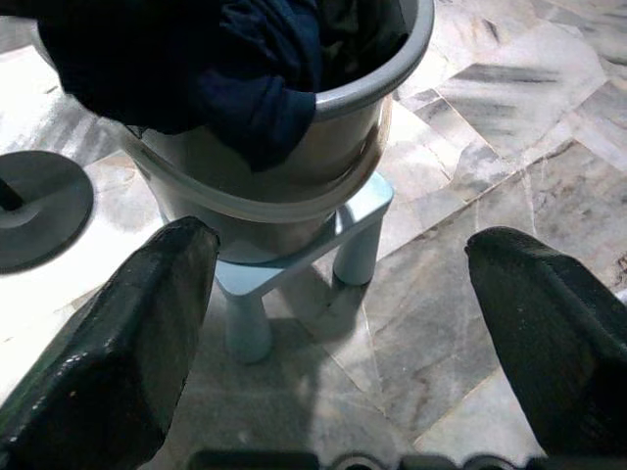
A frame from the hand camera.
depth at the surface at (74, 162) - 34 in
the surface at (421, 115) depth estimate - 41 in
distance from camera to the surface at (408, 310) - 31 in
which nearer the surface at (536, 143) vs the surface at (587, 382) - the surface at (587, 382)
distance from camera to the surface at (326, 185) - 14 in
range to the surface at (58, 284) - 29 in
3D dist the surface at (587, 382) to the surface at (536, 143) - 45 in
